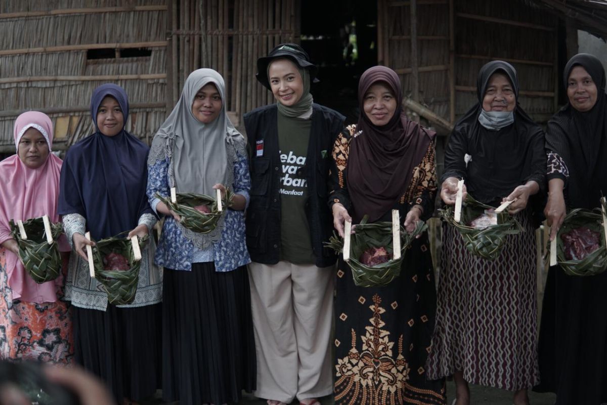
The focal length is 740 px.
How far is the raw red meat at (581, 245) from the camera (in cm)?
401.2
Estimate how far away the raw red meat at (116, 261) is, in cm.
421.9
